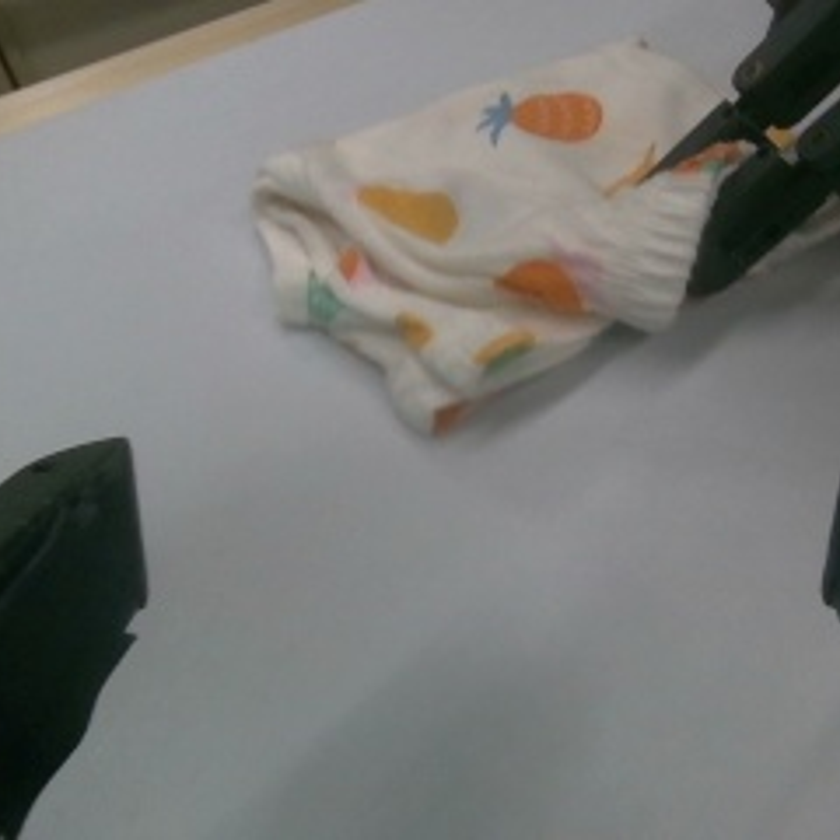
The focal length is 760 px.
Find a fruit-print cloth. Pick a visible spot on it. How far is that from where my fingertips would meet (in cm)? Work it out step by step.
Where the fingertips would meet: at (471, 470), depth: about 11.4 cm
Fruit-print cloth: at (474, 236), depth: about 20.8 cm
Ahead = object depth - fingertip depth = 20.8 - 11.4 = 9.4 cm
Right of the fingertips: about 0.9 cm
Down from the fingertips: about -5.8 cm
Total distance = sqrt(ahead^2 + right^2 + down^2) = sqrt(9.4^2 + 0.9^2 + (-5.8)^2) = 11.1 cm
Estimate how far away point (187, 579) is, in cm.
16.1
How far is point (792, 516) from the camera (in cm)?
15.8
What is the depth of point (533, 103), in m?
0.259
